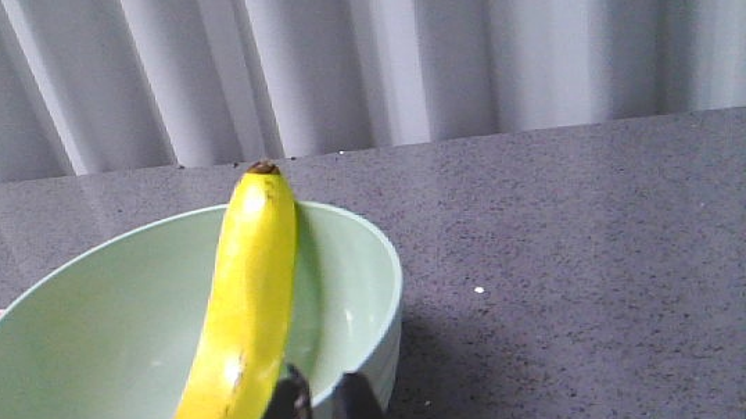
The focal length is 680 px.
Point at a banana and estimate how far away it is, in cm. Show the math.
Pixel: (236, 366)
Opposite edges: (206, 316), (285, 343)
Apparent span = √((285 − 206)² + (343 − 316)²) = 83 px
Actual span ≈ 4.2 cm
Depth = focal length × actual span ÷ apparent span = 680 × 4.2 ÷ 83 = 34.4 cm
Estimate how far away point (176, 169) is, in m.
0.743
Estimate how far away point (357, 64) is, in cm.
66.0
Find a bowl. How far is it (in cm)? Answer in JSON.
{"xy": [70, 387], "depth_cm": 35.0}
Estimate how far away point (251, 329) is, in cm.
33.5
